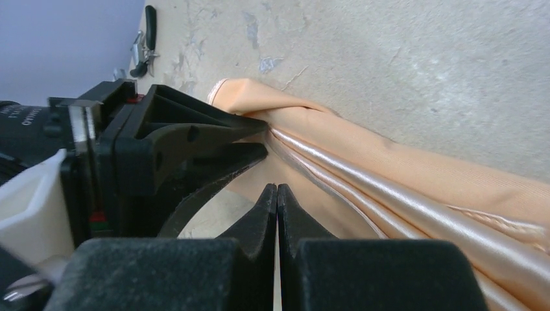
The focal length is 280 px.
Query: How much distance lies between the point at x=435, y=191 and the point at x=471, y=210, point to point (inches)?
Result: Estimated: 0.6 in.
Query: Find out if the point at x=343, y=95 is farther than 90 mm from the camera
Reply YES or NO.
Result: YES
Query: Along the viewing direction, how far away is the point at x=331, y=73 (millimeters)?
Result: I'd estimate 176 mm.
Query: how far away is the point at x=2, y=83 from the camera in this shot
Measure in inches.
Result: 18.5 in, roughly.
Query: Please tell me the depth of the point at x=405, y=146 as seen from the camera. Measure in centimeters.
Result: Its depth is about 14.2 cm.
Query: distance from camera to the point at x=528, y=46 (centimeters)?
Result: 10.8 cm from the camera.
